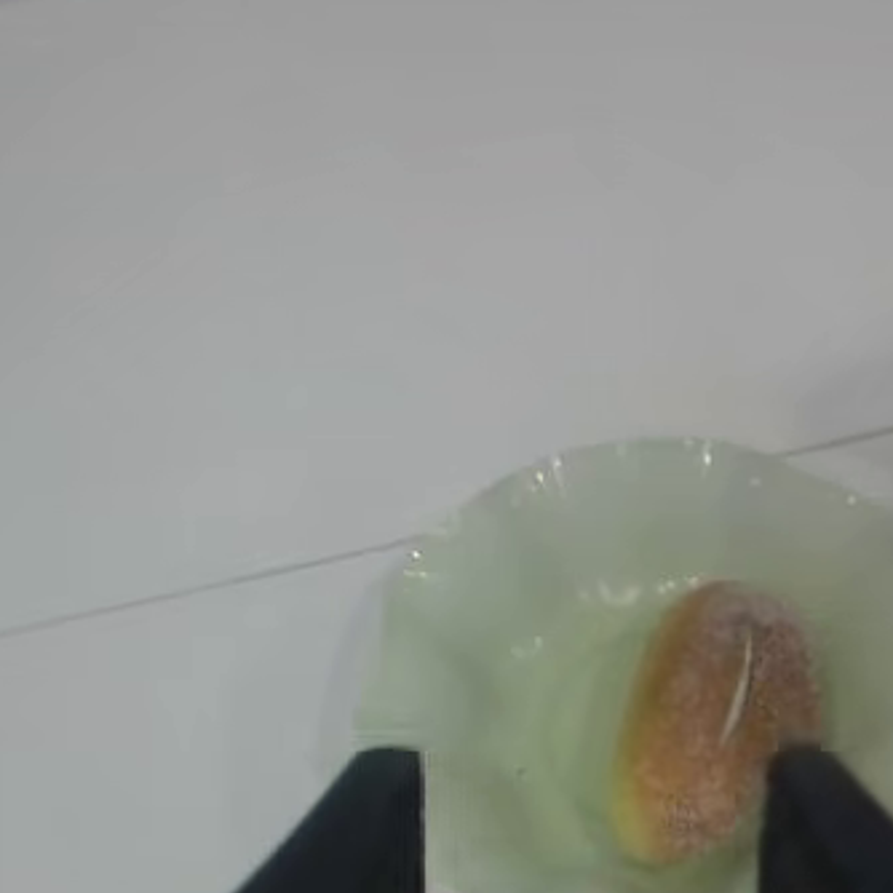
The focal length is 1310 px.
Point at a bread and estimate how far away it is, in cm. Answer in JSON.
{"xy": [720, 696], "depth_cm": 45.7}
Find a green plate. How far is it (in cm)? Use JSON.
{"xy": [520, 610], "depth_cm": 54.7}
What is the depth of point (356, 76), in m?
0.880
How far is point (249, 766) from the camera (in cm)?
53.6
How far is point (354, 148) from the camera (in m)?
0.824
